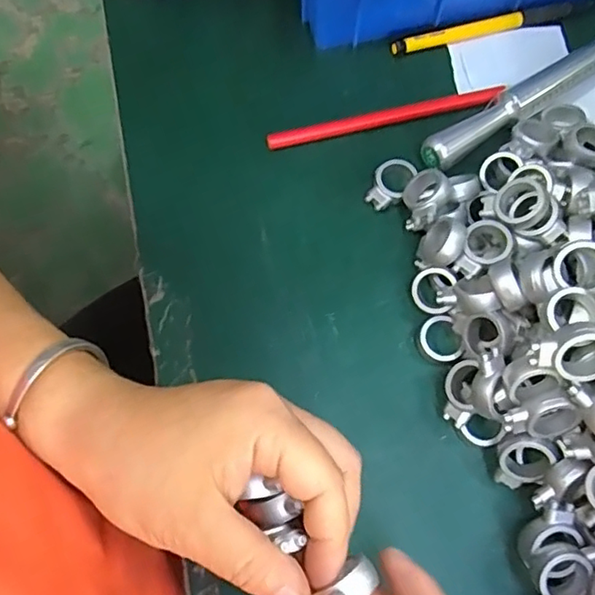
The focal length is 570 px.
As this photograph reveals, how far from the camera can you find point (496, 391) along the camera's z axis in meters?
0.267

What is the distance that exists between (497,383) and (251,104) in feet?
0.746

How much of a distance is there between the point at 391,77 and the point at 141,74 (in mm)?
164

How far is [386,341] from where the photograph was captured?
31.2cm

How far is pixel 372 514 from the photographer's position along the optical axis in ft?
0.927

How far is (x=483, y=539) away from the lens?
0.919ft

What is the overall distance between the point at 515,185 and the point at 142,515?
241mm

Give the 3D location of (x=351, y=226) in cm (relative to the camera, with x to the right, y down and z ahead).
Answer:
(3.2, -4.2, 33.6)

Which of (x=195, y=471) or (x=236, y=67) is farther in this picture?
(x=236, y=67)

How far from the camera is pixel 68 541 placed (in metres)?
0.207

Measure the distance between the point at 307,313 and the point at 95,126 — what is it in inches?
41.45

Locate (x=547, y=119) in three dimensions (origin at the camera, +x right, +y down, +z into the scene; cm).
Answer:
(15.4, -10.9, 34.7)

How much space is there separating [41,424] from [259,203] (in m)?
0.184

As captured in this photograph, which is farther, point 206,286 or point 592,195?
point 206,286

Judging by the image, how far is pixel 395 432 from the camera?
29.5 cm

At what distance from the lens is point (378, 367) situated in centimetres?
30.6

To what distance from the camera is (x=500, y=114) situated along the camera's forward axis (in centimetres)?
34.1

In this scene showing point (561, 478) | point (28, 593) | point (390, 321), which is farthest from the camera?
point (390, 321)

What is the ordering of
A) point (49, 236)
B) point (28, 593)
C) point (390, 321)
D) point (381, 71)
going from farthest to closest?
point (49, 236) > point (381, 71) > point (390, 321) > point (28, 593)

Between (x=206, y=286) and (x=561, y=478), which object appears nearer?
(x=561, y=478)

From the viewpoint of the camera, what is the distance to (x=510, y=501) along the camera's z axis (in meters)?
0.289

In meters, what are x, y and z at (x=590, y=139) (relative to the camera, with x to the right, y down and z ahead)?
(0.169, -0.091, 0.325)

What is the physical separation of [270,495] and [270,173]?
20.0cm
